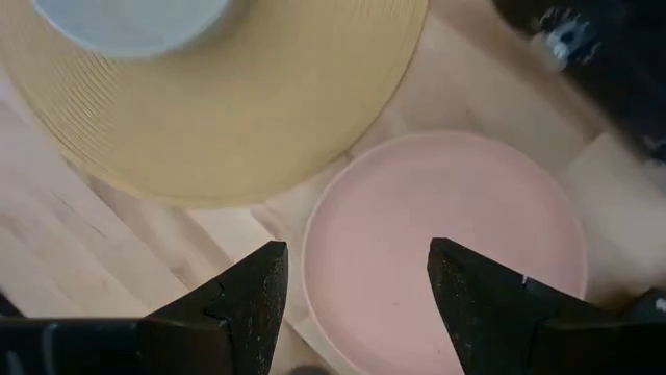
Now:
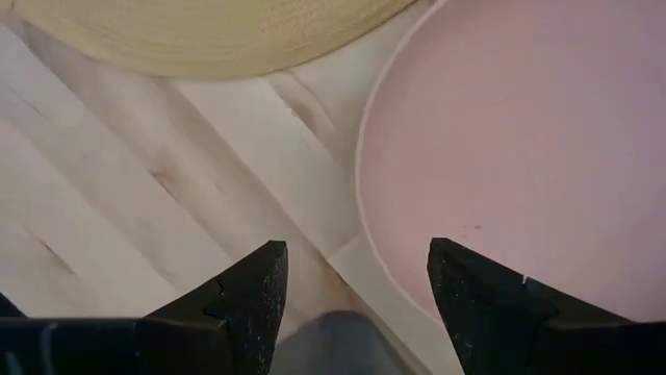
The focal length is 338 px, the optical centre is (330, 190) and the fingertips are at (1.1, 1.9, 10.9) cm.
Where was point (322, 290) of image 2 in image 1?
[291, 350]
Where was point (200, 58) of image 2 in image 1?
[203, 195]
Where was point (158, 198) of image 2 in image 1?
[175, 286]
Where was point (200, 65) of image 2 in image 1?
[203, 199]
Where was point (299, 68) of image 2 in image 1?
[268, 200]
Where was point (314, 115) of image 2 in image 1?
[279, 230]
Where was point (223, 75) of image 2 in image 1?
[219, 206]
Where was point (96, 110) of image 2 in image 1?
[135, 230]
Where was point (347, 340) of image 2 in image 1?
out of view
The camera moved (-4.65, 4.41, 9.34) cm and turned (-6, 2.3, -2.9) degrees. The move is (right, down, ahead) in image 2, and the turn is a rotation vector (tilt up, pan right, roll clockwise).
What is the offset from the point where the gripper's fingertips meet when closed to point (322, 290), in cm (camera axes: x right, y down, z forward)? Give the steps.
In image 1: (291, 350)
Lens distortion: small
Without the rotation = (291, 350) rotated by (6, -2.3, 2.9) degrees = (272, 307)
Parallax in x = 272 - 322 = -50 px
Pixels from centre = 272 - 330 = -58 px
Depth = (focal length × move right - pixels from centre × move ahead) / parallax = (338 × (-4.65) - (-58) × 9.34) / (-50) = (-1571.7 - (-541.72)) / (-50) = -1029.98 / (-50) = 20.6 cm
Right of the camera = (x - centre x) × depth / focal length = (322 - 330) × 20.6 / 338 = -0.5 cm
Down from the camera = (y - centre y) × depth / focal length = (290 - 190) × 20.6 / 338 = 6.1 cm
Offset = (right, down, depth) - fingertips = (-0.5, 6.1, 20.6) - (1.1, 1.9, 10.9) = (-1.6, 4.2, 9.7) cm
Is that point where the fingertips would close? no
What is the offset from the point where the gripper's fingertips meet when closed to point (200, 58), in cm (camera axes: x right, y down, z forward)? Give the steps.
In image 1: (203, 195)
Lens distortion: small
Without the rotation = (203, 195) rotated by (6, -2.3, 2.9) degrees = (187, 152)
Parallax in y = 152 - 58 = 94 px
Pixels from centre = 152 - 190 = -38 px
Depth = (focal length × move down - pixels from centre × move ahead) / parallax = (338 × 4.41 - (-38) × 9.34) / 94 = (1490.58 - (-354.92)) / 94 = 1845.5 / 94 = 19.6 cm
Right of the camera = (x - centre x) × depth / focal length = (200 - 330) × 19.6 / 338 = -7.5 cm
Down from the camera = (y - centre y) × depth / focal length = (58 - 190) × 19.6 / 338 = -7.7 cm
Offset = (right, down, depth) - fingertips = (-7.5, -7.7, 19.6) - (1.1, 1.9, 10.9) = (-8.6, -9.6, 8.7) cm
Is that point where the fingertips would close? no
